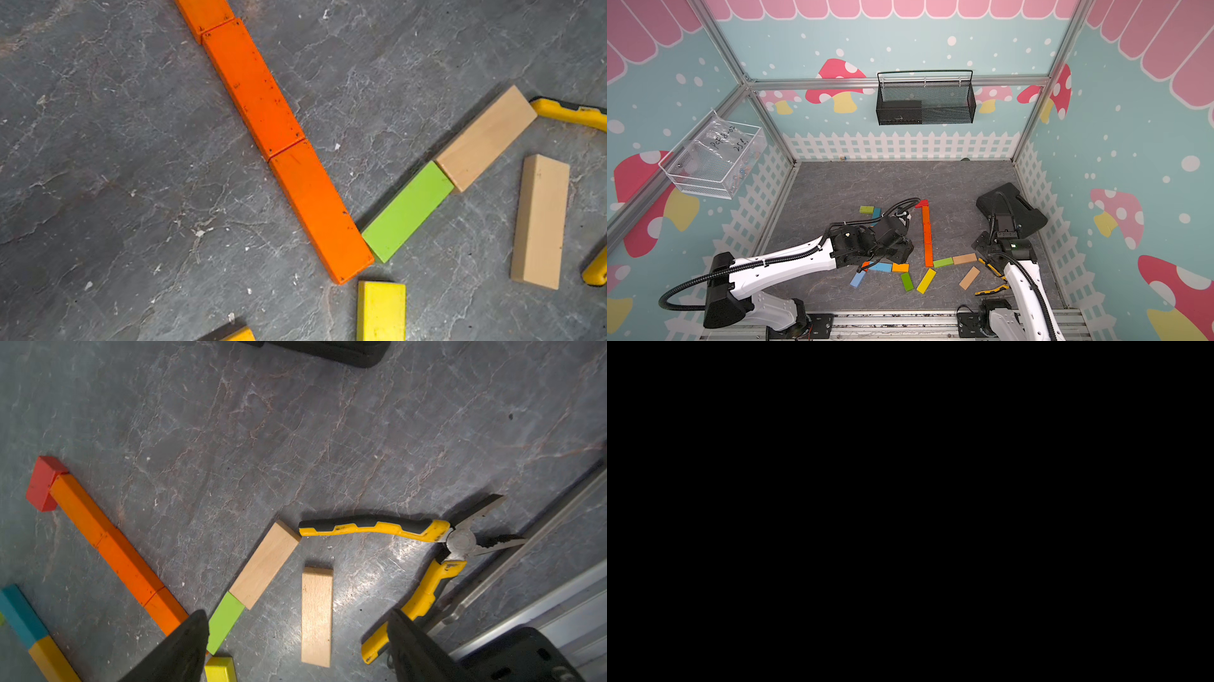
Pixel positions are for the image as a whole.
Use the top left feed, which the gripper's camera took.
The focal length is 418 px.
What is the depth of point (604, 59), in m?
0.354
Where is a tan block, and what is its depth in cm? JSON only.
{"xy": [486, 136], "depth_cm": 30.6}
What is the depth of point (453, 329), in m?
0.291
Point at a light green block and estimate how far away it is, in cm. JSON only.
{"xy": [407, 210], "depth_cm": 28.6}
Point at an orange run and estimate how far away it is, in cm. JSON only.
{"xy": [254, 91], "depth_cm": 27.5}
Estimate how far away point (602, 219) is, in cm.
32.9
